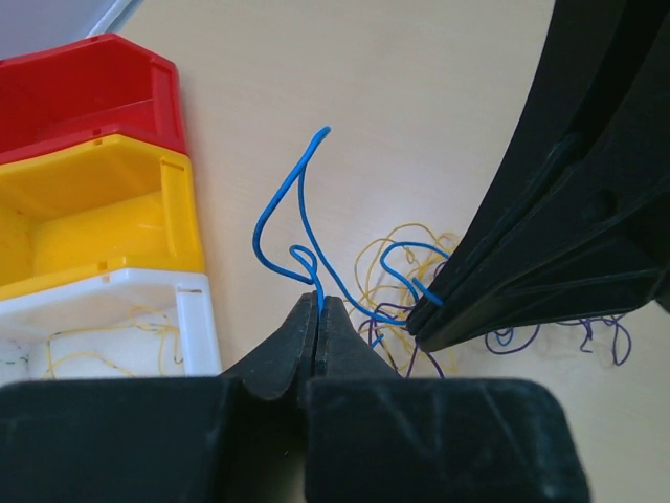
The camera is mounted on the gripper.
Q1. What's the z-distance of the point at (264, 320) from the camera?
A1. 0.357 meters.

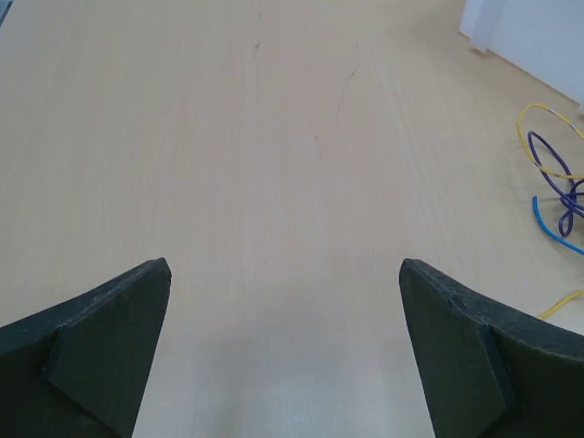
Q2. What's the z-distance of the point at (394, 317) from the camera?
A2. 0.210 meters.

